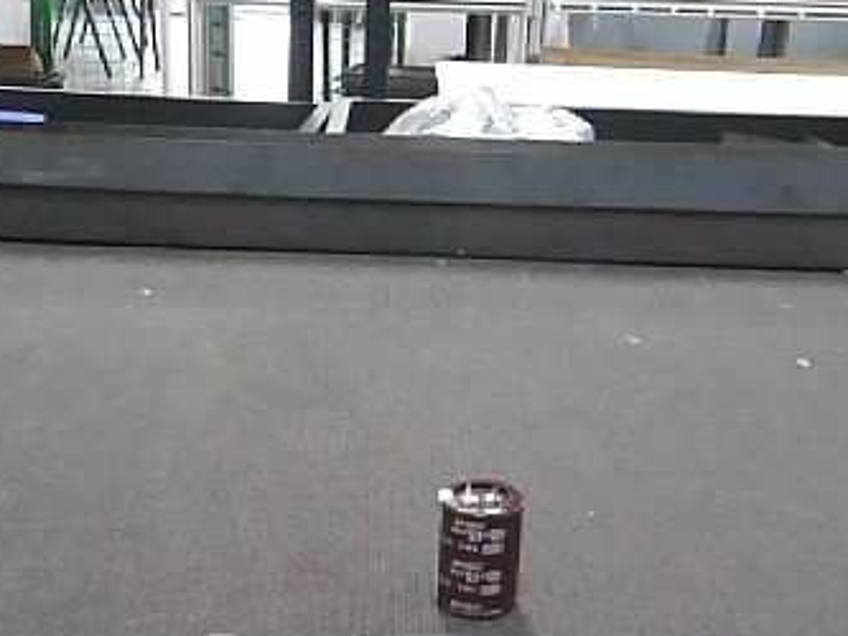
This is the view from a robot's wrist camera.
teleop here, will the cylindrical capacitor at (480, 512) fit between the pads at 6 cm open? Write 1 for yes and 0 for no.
1
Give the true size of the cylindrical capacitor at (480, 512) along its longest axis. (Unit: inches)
1.9 in
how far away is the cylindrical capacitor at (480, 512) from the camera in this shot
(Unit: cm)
42.8 cm
